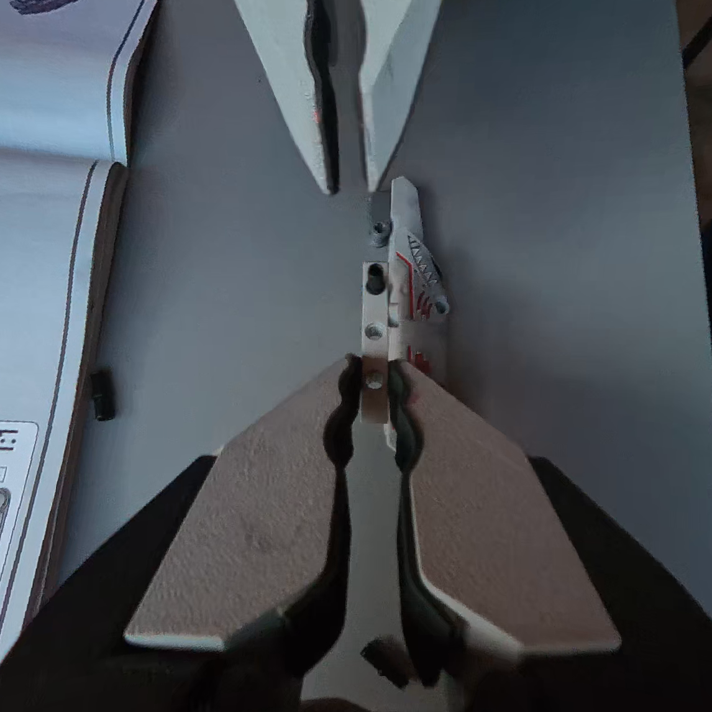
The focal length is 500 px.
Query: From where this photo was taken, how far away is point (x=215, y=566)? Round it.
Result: 7 cm
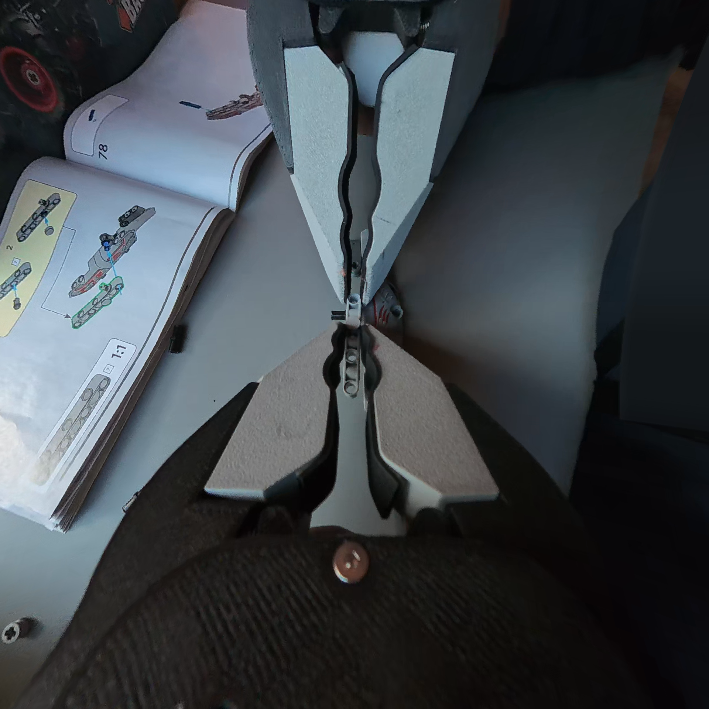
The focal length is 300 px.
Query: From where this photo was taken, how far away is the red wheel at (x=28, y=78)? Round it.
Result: 17 cm
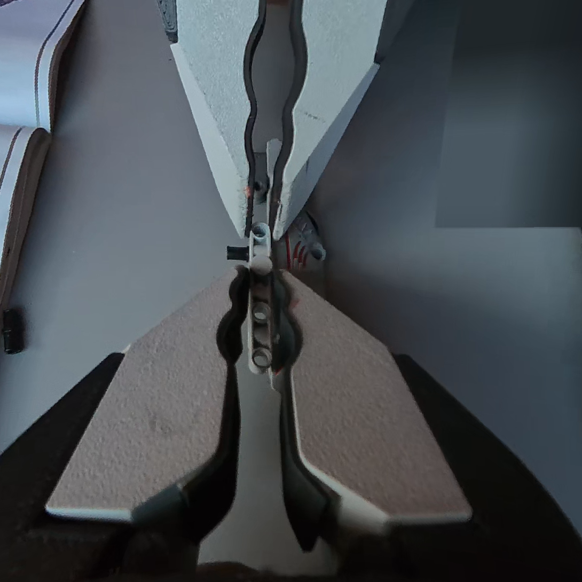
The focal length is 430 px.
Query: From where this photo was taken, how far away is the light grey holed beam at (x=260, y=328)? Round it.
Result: 14 cm
